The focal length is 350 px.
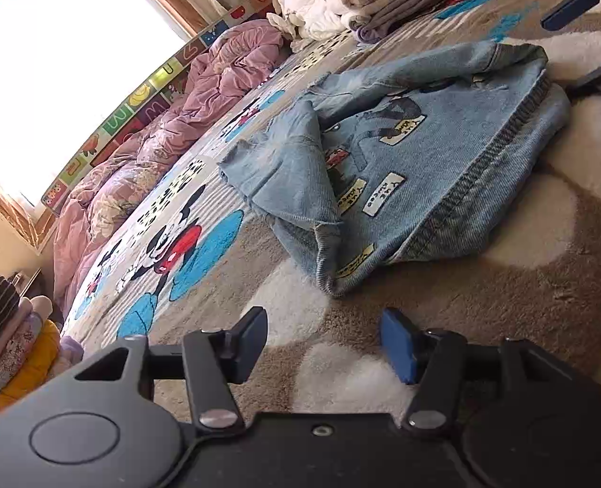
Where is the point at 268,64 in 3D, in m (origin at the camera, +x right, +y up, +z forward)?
(-0.144, 0.745, 1.334)

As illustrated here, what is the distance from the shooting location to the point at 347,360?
146 mm

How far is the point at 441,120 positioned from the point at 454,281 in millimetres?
121

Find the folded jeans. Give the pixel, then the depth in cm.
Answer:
(407,166), 20.0 cm

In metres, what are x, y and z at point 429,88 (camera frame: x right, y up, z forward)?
(0.101, 0.123, 0.246)

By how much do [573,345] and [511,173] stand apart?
84 mm

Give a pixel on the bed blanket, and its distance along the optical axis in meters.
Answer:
(488, 303), 0.124 meters

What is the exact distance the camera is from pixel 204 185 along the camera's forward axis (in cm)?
55.3

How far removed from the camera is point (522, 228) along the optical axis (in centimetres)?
13.3

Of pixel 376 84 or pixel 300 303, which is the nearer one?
pixel 300 303

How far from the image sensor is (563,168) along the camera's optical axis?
13.2cm

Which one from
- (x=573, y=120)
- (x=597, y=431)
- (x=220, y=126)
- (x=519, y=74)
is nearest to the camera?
(x=597, y=431)

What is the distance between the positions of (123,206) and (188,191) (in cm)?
83.0

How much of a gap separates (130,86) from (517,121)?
1.960 metres

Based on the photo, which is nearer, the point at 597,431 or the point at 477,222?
the point at 597,431

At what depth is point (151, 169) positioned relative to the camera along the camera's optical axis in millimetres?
1359

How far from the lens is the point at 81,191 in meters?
1.445

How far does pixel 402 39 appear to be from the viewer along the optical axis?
0.456 meters

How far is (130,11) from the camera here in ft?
4.886
